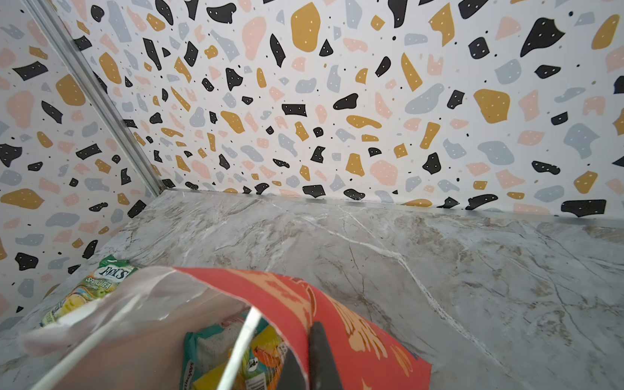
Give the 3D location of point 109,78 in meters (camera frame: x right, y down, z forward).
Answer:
(-0.498, -0.269, 0.610)

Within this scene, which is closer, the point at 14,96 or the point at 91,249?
the point at 14,96

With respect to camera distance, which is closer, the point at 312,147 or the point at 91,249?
the point at 312,147

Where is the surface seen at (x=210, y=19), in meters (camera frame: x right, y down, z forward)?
(-0.188, -0.303, 0.459)

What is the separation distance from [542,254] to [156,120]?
2.781 feet

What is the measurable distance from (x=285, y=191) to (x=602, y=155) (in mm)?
580

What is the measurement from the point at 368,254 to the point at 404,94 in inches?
10.59

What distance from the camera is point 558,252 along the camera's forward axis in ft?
1.283

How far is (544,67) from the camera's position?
35.4 cm

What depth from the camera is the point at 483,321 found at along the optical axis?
339mm

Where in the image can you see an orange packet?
(266, 358)

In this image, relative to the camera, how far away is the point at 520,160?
43.3cm

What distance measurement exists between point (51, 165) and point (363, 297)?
742 mm

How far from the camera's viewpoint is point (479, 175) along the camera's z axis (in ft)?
1.546

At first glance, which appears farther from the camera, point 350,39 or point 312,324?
point 350,39

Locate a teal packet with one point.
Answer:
(204, 343)

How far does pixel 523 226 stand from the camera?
1.442ft

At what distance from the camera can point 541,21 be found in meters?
0.328

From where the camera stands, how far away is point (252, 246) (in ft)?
1.712
